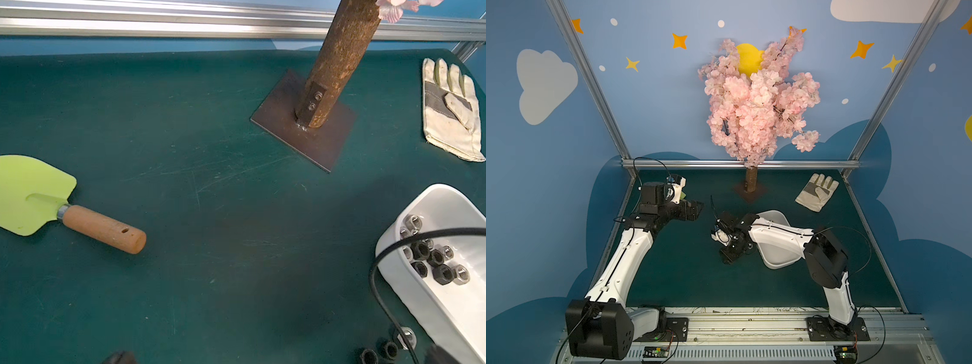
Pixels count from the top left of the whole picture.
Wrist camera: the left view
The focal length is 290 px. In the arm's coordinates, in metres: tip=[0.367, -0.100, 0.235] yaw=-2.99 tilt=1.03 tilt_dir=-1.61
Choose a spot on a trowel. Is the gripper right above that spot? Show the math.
Trowel: pixel (18, 195)
Spot straight below the gripper: (209, 362)
Gap right in the picture ≈ -0.203 m
Gap up in the picture ≈ 0.134 m
Picture right, in the arm's axes = (cos(yaw), sin(yaw)) = (cos(-2.99), sin(-2.99)) = (-0.989, -0.151)
Picture up, in the arm's axes = (-sin(yaw), cos(yaw)) = (0.151, -0.989)
Move = gap right · picture right + gap up · picture up = -0.203 · (-0.989, -0.151) + 0.134 · (0.151, -0.989) = (0.221, -0.102) m
Goal = tip + move = (0.367, -0.100) + (0.221, -0.102) = (0.588, -0.202) m
Length of the move = √(0.221² + (-0.102)²) = 0.243 m
Lined up (within 0.02 m)? 0.243 ≥ 0.02, so no
